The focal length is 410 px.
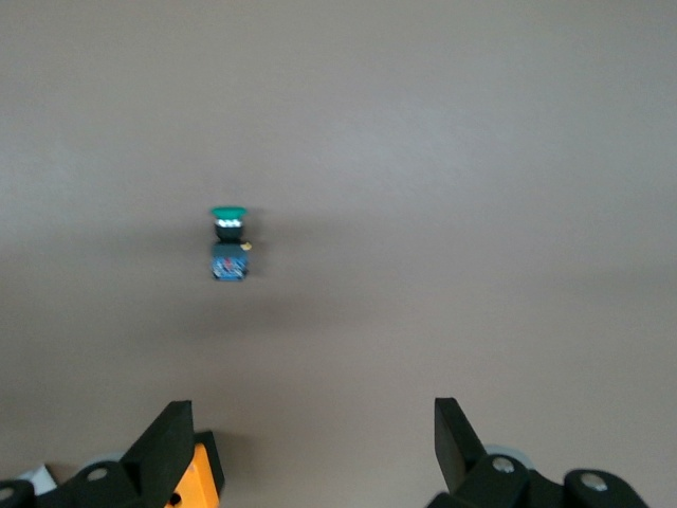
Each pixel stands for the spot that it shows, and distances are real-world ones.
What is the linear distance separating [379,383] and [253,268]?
203 millimetres

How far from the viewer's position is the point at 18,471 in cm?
49.8

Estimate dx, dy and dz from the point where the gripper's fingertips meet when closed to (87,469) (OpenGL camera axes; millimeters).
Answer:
(-54, 5, 60)

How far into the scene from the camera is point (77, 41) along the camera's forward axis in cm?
42.1

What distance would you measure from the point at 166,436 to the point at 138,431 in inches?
17.59

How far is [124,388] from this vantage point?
19.13 inches

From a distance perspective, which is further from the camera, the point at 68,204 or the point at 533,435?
the point at 533,435

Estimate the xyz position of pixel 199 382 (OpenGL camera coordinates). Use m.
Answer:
(-0.169, -0.151, -0.487)

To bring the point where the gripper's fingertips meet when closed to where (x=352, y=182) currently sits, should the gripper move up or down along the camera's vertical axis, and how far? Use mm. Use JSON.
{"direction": "up", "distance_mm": 140}

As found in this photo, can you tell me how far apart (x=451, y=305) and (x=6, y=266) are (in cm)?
50.8

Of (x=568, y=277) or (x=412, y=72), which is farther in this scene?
(x=568, y=277)

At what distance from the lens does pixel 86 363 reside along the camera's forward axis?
47.9 cm

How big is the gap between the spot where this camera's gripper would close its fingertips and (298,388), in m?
0.344

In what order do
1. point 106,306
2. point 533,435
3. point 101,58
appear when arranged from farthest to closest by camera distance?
point 533,435 > point 106,306 > point 101,58

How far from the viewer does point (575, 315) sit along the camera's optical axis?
481 mm

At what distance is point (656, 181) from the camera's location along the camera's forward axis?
45.5 centimetres

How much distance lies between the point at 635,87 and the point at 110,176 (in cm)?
57.8

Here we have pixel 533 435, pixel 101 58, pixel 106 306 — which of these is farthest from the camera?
pixel 533 435

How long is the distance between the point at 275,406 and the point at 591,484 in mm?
443

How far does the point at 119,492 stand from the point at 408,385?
0.431 metres

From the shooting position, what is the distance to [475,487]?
0.095 meters

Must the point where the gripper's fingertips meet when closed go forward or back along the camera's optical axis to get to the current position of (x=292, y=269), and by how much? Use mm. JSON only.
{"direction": "forward", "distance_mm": 302}

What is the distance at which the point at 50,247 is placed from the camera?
45.6 cm

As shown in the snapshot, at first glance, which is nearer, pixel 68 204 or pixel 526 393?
pixel 68 204

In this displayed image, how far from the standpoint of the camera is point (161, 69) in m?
0.427

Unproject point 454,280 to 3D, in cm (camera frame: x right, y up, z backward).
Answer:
(13.0, -2.9, -47.1)

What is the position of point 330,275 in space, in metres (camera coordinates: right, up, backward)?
(-0.012, -0.023, -0.468)
